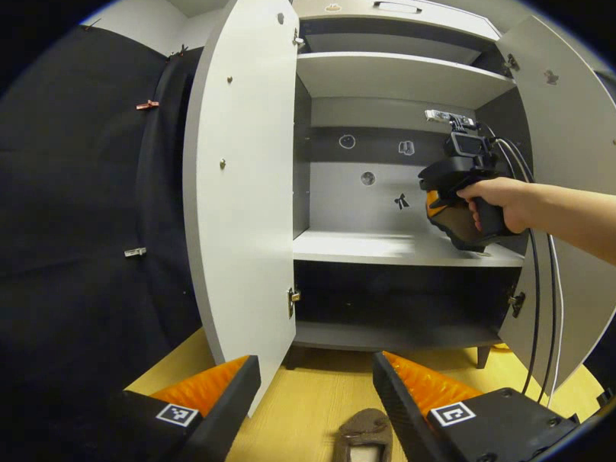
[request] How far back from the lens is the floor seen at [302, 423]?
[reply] 0.31 m
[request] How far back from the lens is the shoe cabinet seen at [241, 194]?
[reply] 0.24 m
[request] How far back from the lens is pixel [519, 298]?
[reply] 0.32 m
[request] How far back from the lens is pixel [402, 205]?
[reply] 0.65 m
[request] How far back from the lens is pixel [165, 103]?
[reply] 0.85 m
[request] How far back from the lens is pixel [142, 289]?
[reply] 0.83 m
